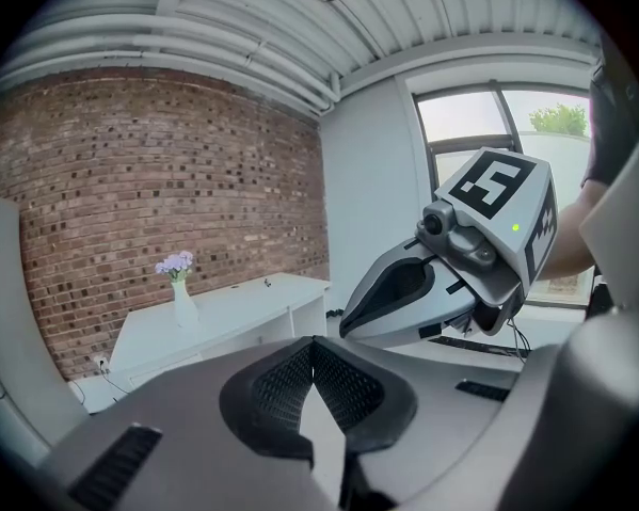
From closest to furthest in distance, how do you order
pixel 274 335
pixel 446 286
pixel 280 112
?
pixel 446 286 → pixel 274 335 → pixel 280 112

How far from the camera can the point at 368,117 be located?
1.405 m

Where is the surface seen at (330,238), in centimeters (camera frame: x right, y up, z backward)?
(13.4, 21.5, -201.3)

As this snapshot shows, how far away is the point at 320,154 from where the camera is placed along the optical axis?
184.8 cm

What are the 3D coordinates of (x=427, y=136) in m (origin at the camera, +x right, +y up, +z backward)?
(1.146, 1.253, -1.291)

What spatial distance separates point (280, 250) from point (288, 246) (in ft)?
0.343

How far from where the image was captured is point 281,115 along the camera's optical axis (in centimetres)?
137.1

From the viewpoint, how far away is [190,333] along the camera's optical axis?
1.736 feet

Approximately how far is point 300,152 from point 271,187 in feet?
2.016

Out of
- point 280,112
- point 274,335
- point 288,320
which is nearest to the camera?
point 288,320

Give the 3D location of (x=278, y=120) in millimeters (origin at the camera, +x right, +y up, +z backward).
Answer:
(-412, 1420, -1359)

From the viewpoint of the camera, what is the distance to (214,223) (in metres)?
1.049

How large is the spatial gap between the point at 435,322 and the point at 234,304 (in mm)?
966

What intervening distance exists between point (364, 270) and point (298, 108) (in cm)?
207.4

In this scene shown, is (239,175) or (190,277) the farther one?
(239,175)

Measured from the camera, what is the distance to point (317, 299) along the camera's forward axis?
45.96 inches

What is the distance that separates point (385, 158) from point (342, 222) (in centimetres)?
83.0

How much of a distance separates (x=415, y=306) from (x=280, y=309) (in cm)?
83.4

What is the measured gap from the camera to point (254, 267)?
131.9 cm

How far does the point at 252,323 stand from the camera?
684mm

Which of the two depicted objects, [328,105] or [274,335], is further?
[328,105]

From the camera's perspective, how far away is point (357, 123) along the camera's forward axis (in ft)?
4.898

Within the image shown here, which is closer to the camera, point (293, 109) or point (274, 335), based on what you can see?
point (274, 335)
